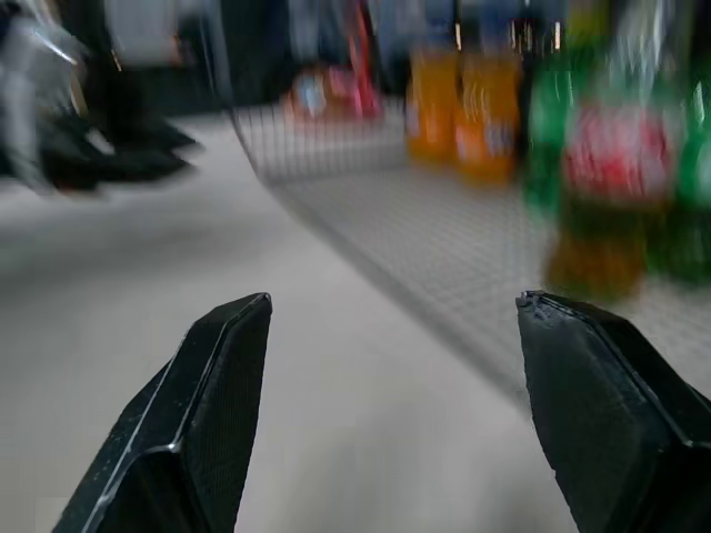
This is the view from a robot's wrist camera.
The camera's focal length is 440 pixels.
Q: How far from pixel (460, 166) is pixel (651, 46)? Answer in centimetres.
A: 23.4 centimetres
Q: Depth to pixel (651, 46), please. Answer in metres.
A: 0.201 metres
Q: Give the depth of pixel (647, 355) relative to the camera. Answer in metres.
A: 0.066 metres
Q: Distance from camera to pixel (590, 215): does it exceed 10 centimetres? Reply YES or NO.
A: YES
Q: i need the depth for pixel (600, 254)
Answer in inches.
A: 9.2 inches
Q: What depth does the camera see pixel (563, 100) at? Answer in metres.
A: 0.321 metres
